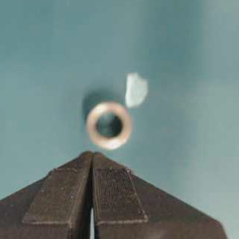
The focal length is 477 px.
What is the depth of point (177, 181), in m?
0.27
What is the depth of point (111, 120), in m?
0.26
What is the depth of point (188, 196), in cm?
27.0
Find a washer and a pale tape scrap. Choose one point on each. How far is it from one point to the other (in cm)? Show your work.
Washer: pixel (109, 124), depth ≈ 26.4 cm
Pale tape scrap: pixel (135, 90), depth ≈ 26.2 cm
Difference across the image ≈ 2.3 cm
Depth difference = 26.4 − 26.2 = 0.2 cm
Total distance = √(difference across the image² + depth difference²) = √(2.3² + 0.2²) = 2.3 cm
